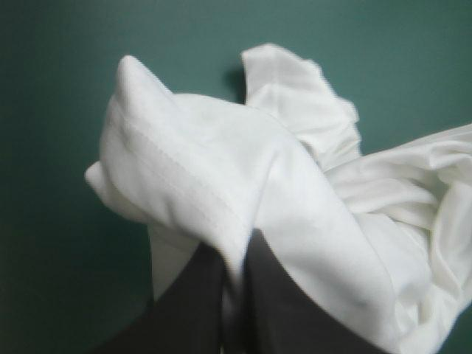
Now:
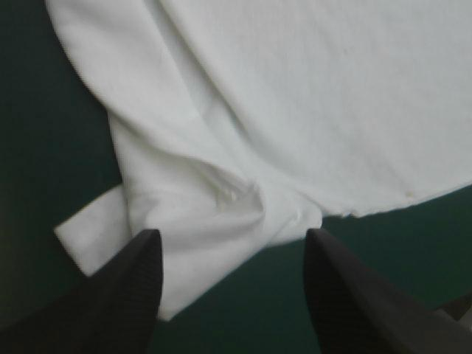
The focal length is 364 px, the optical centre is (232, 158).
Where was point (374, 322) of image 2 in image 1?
on the gripper
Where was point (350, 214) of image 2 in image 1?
out of view
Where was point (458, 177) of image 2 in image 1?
out of view
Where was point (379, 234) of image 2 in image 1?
out of view
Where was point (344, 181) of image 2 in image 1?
out of view
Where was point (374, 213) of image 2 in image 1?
out of view
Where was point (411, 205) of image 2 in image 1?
out of view
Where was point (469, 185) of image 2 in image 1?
out of view
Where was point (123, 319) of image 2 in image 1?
on the gripper
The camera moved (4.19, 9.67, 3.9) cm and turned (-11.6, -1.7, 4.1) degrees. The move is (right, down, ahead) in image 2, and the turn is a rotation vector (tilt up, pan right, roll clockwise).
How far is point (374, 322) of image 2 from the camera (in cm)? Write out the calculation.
In image 1: it moves with the camera, so can't triangulate
Depth ≈ 6.8 cm
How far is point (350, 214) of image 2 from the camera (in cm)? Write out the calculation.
In image 1: out of view, so can't triangulate
Depth ≈ 27.8 cm
